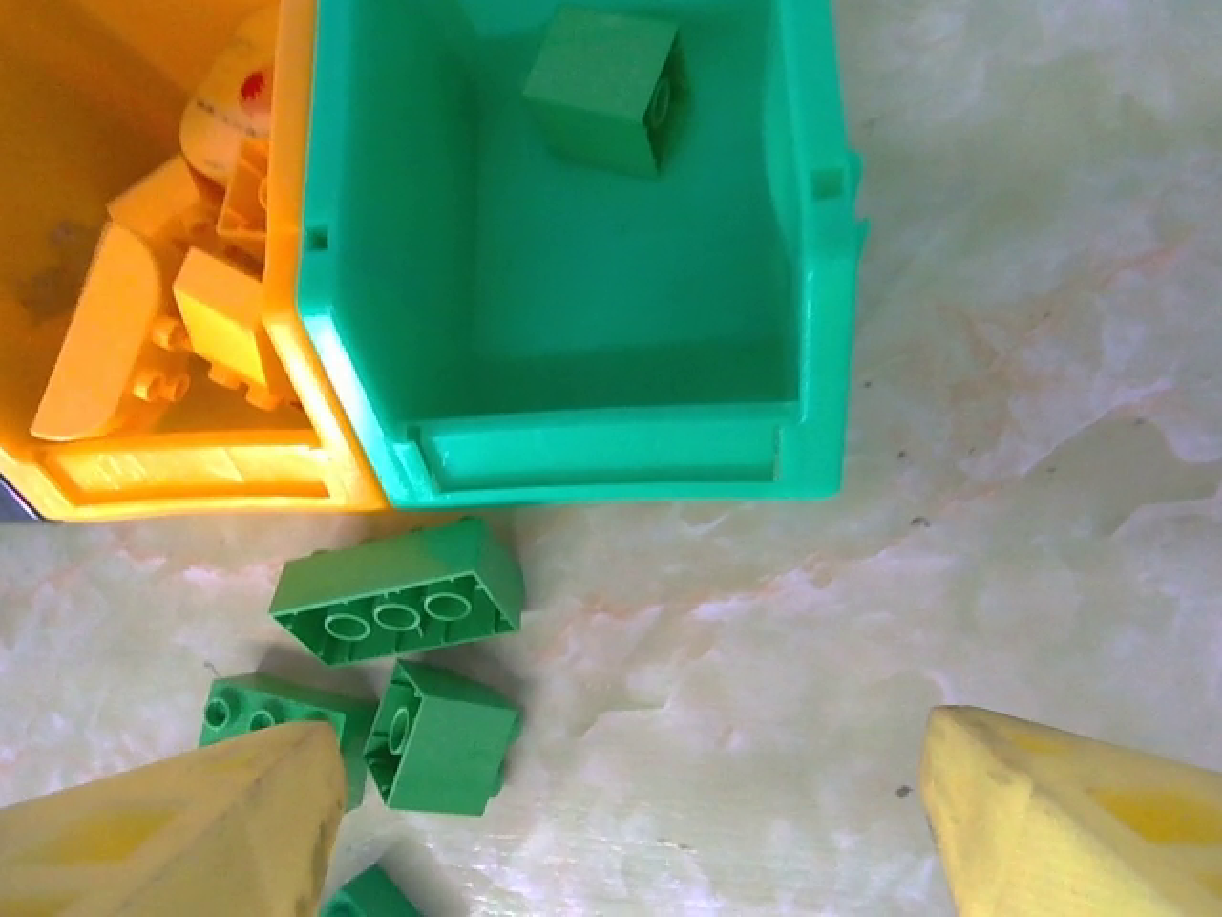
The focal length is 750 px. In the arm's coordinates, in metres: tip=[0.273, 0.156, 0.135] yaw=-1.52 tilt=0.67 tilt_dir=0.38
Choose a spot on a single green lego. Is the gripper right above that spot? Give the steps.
Single green lego: pixel (602, 63)
Going straight down, the gripper lands at: (735, 667)
Offset right in the picture ≈ -0.025 m
Offset up in the picture ≈ 0.171 m
Picture right, in the arm's axes = (cos(yaw), sin(yaw)) = (cos(-1.52), sin(-1.52)) = (0.051, -0.999)
Picture up, in the arm's axes = (-sin(yaw), cos(yaw)) = (0.999, 0.051)
Move = offset right * picture right + offset up * picture up = -0.025 * (0.051, -0.999) + 0.171 * (0.999, 0.051) = (0.170, 0.034) m
New position = tip + move = (0.273, 0.156) + (0.170, 0.034) = (0.443, 0.190) m
Length of the move = sqrt(0.170^2 + 0.034^2) = 0.173 m
Lined up (within 0.02 m)? 0.173 >= 0.02, so no
